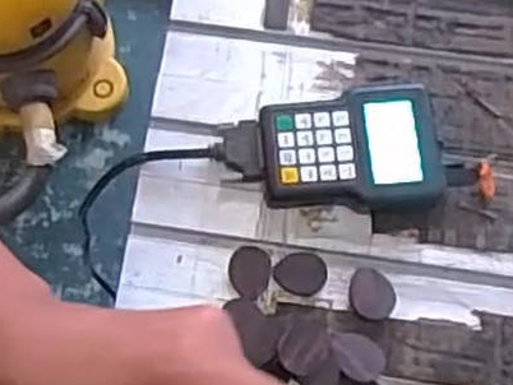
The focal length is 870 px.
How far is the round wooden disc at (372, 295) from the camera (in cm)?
71.9
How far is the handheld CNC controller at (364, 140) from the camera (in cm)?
74.8
